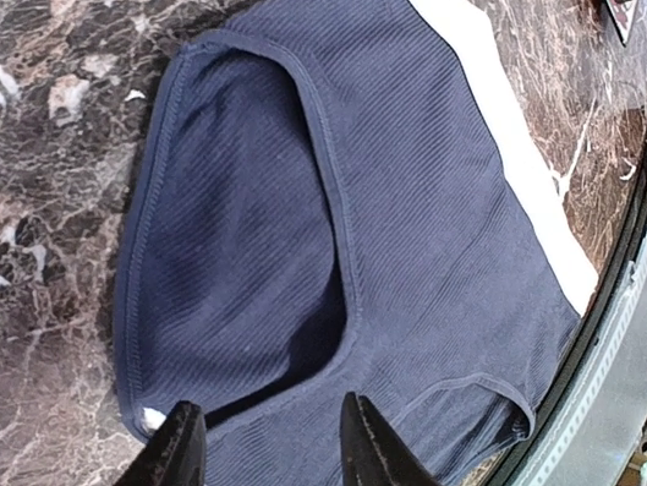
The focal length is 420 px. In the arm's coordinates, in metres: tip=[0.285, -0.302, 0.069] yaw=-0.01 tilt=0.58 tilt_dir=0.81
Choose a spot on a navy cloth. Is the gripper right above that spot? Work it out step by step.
Navy cloth: pixel (329, 241)
Where the gripper would land: (211, 350)
Gap right in the image ≈ 0.049 m
Gap up in the image ≈ 0.035 m
Image right, in the arm's axes = (cos(yaw), sin(yaw)) = (cos(-0.01), sin(-0.01)) = (1.000, -0.010)
Image up, in the arm's axes = (-sin(yaw), cos(yaw)) = (0.010, 1.000)
Move = gap right × image right + gap up × image up = 0.049 × (1.000, -0.010) + 0.035 × (0.010, 1.000) = (0.049, 0.035) m
Goal = tip + move = (0.285, -0.302) + (0.049, 0.035) = (0.334, -0.267) m
Distance to move = √(0.049² + 0.035²) = 0.060 m
Lined up (within 0.02 m)? 0.060 ≥ 0.02, so no
